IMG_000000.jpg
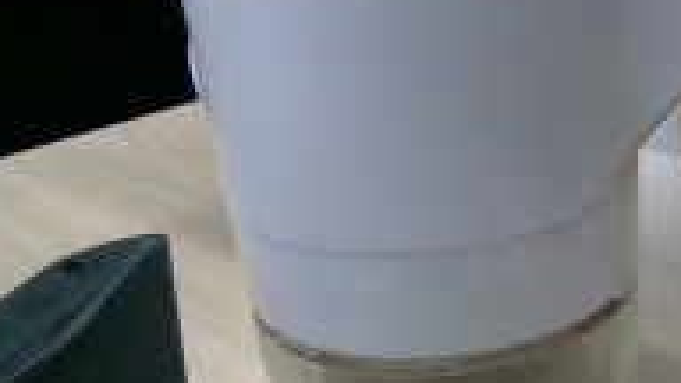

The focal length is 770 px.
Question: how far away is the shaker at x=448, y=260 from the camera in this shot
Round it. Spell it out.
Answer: Ten centimetres

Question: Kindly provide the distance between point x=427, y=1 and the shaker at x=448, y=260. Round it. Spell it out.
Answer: Three centimetres

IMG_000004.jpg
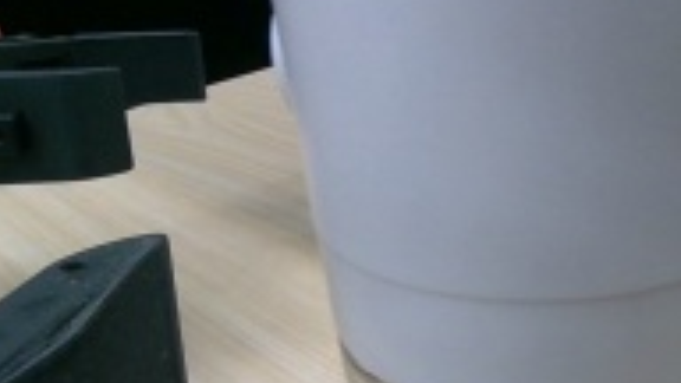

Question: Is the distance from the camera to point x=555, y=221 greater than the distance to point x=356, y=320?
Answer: No

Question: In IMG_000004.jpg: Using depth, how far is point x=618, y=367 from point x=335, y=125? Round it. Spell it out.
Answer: Four centimetres

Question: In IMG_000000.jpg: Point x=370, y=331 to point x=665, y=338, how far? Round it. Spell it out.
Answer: Twenty centimetres

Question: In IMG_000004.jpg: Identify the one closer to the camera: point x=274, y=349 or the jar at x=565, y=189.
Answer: The jar at x=565, y=189

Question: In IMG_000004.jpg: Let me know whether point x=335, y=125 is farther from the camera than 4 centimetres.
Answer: Yes

